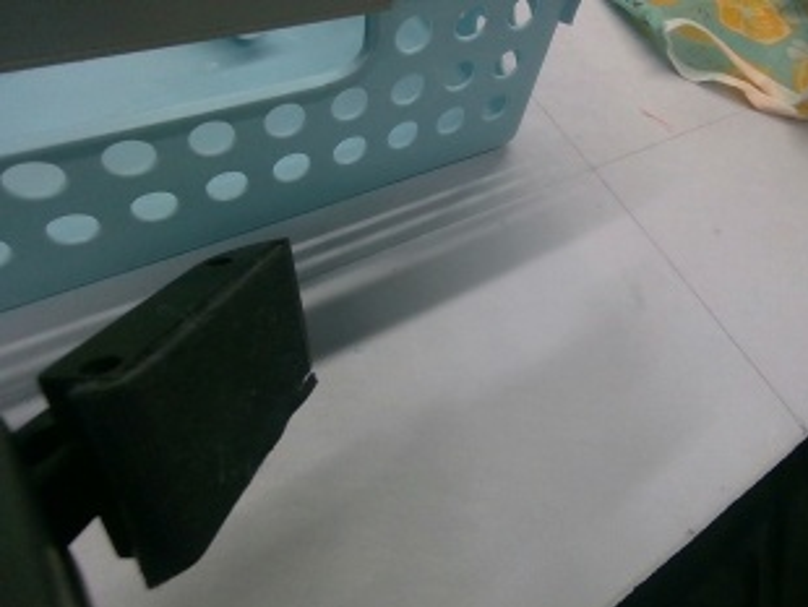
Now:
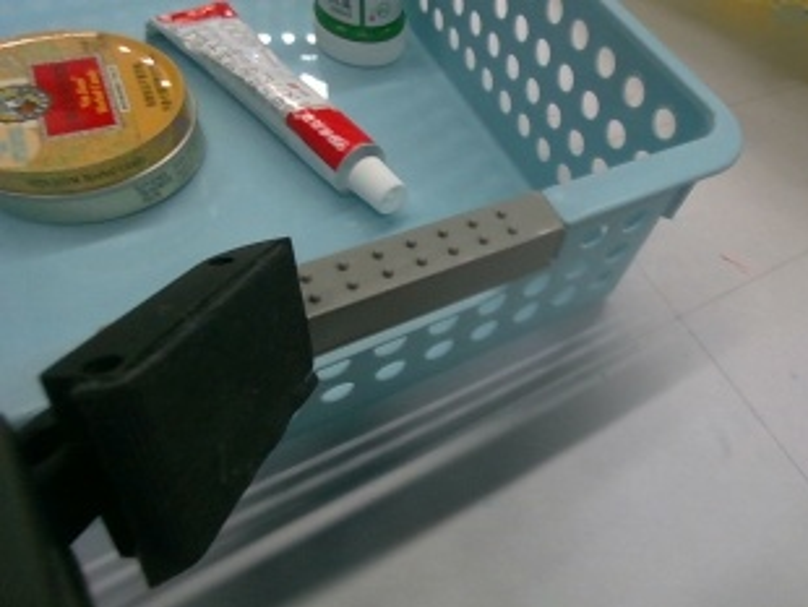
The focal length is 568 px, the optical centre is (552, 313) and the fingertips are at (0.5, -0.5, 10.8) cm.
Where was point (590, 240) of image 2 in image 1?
[466, 32]
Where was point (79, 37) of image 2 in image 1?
out of view
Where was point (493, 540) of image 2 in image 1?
[364, 389]
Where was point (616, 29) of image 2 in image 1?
out of view
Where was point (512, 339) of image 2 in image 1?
[395, 181]
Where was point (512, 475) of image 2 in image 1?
[390, 322]
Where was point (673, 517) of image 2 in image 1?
[577, 367]
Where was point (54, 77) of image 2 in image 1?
out of view
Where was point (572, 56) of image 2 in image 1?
out of view
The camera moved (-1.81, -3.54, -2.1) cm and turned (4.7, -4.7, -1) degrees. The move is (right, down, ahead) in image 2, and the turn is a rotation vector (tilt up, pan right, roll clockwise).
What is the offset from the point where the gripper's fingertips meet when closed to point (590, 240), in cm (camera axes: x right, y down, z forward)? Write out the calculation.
Match in image 1: (466, 32)
Lens distortion: small
Corrected for the turn = (466, 32) rotated by (-4.7, 4.7, 1) degrees = (520, 89)
Shift in y = 89 − 240 = -151 px
Pixels from centre = 89 − 313 = -224 px
Depth = (focal length × move down − pixels from centre × move ahead) ÷ shift = (568 × (-3.54) − (-224) × (-2.1)) ÷ (-151) = (-2010.72 − 470.4) ÷ (-151) = -2481.12 ÷ (-151) = 16.4 cm
Right of the camera = (x − centre x) × depth ÷ focal length = (590 − 552) × 16.4 ÷ 568 = 1.1 cm
Down from the camera = (y − centre y) × depth ÷ focal length = (240 − 313) × 16.4 ÷ 568 = -2.1 cm
Offset = (right, down, depth) − fingertips = (1.1, -2.1, 16.4) − (0.5, -0.5, 10.8) = (0.6, -1.6, 5.6) cm
Between the fingers? no
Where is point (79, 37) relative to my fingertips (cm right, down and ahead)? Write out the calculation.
Match in image 1: out of view, so can't triangulate
Estimated depth ≈ 19.8 cm
Right of the camera ≈ -16.7 cm
Down from the camera ≈ -9.7 cm
Offset = (right, down, depth) − fingertips = (-16.7, -9.7, 19.8) − (0.5, -0.5, 10.8) = (-17.2, -9.2, 9.0) cm
Between the fingers? no
